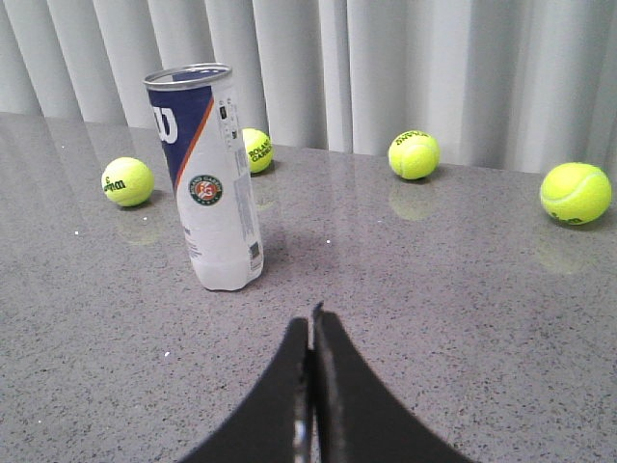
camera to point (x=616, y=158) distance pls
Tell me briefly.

The distance between the lens and point (x=616, y=158) is 62.3 cm.

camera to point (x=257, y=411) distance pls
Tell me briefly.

The distance between the lens and point (x=257, y=411) is 7.4 cm.

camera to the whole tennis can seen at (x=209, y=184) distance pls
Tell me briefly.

The distance between the lens and the whole tennis can seen at (x=209, y=184) is 41.0 cm.

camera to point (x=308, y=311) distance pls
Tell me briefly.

The distance between the lens and point (x=308, y=311) is 44.2 cm.

